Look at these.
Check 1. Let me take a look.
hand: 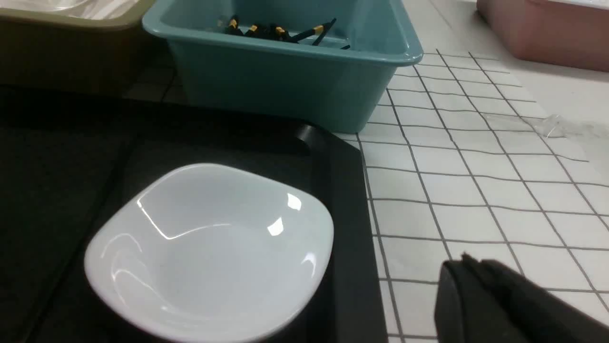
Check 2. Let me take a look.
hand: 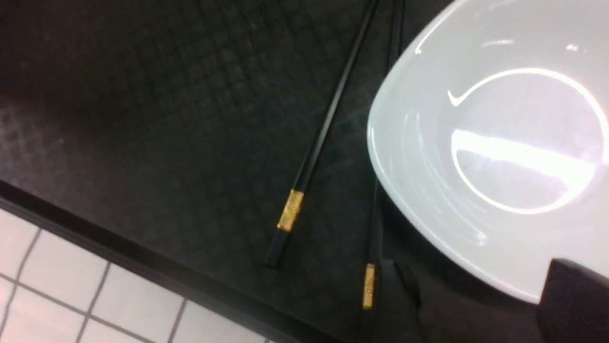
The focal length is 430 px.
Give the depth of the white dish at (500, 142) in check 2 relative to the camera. About 7.9 inches
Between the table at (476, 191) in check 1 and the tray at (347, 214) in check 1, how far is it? About 5.3 inches
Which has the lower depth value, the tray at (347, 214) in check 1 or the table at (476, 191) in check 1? The tray
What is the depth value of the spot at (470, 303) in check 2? About 7.8 inches
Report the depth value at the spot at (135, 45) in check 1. About 16.3 inches
